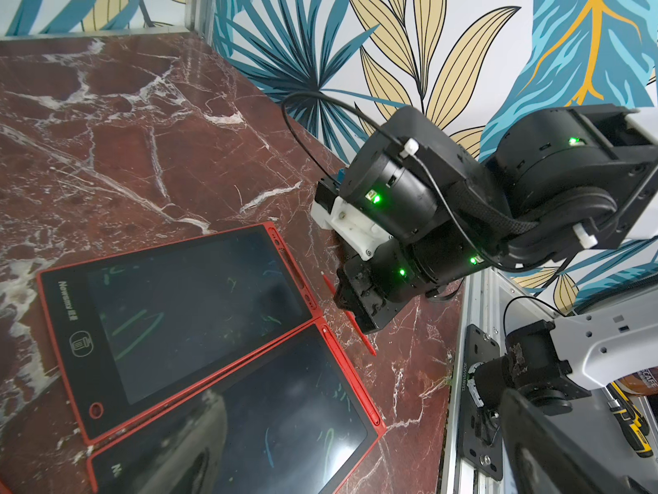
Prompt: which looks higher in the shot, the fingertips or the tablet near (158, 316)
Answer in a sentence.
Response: The tablet near (158, 316) is higher in the shot.

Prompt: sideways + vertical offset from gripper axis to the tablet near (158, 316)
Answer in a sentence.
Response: To center the tablet near (158, 316) on the tool axis, the gripper moves 19.4 centimeters to the left and 8.7 centimeters down.

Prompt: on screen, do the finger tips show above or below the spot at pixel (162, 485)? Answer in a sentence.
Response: The finger tips appear above the spot at pixel (162, 485) in the camera image.

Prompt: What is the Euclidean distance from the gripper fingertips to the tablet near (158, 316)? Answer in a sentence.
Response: From the end effector fingertips to the tablet near (158, 316) it is 25.7 centimeters.

